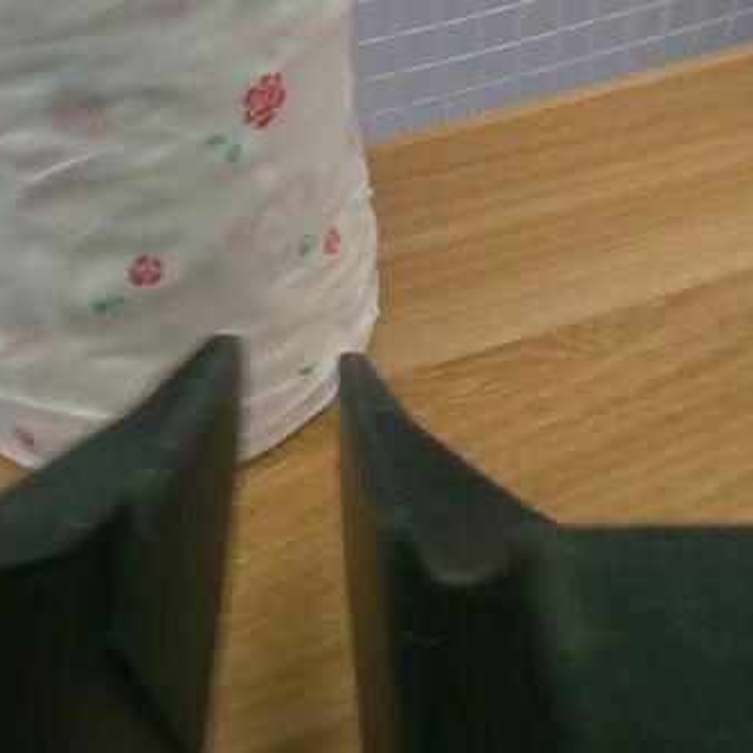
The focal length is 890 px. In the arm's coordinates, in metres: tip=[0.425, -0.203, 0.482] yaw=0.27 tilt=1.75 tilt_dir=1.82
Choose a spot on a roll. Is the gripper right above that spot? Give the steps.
Roll: pixel (46, 16)
Where the gripper would land: (301, 529)
Error right in the image: about -0.024 m
Error up in the image: about 0.013 m
Image right, in the arm's axes = (cos(yaw), sin(yaw)) = (cos(0.27), sin(0.27)) = (0.964, 0.267)
Image up, in the arm's axes = (-sin(yaw), cos(yaw)) = (-0.267, 0.964)
Move = error right * image right + error up * image up = -0.024 * (0.964, 0.267) + 0.013 * (-0.267, 0.964) = (-0.027, 0.006) m
Goal = tip + move = (0.425, -0.203) + (-0.027, 0.006) = (0.398, -0.197) m
Distance to move = sqrt((-0.027)^2 + 0.006^2) = 0.028 m
Lined up (within 0.02 m)? 0.028 >= 0.02, so no
